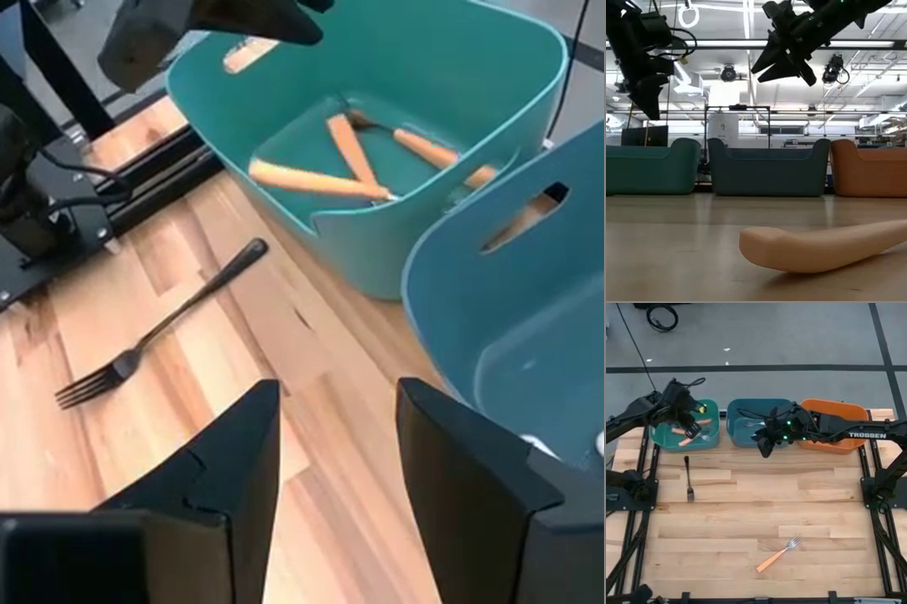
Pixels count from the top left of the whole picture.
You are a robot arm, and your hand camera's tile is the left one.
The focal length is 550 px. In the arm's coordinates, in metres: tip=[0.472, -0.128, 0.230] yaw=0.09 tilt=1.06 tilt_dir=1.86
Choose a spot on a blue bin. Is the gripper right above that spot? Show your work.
Blue bin: at (566, 288)
Going straight down, the gripper lands at: (457, 599)
Gap right in the picture: about 0.098 m
Gap up in the picture: about 0.166 m
Picture right, in the arm's axes = (cos(yaw), sin(yaw)) = (cos(0.09), sin(0.09)) = (0.996, 0.090)
Picture up, in the arm's axes = (-sin(yaw), cos(yaw)) = (-0.090, 0.996)
Move = gap right * picture right + gap up * picture up = 0.098 * (0.996, 0.090) + 0.166 * (-0.090, 0.996) = (0.083, 0.174) m
Target = tip + move = (0.472, -0.128) + (0.083, 0.174) = (0.555, 0.046) m
Distance to move = sqrt(0.083^2 + 0.174^2) = 0.193 m
Lined up (within 0.02 m)? 0.193 >= 0.02, so no
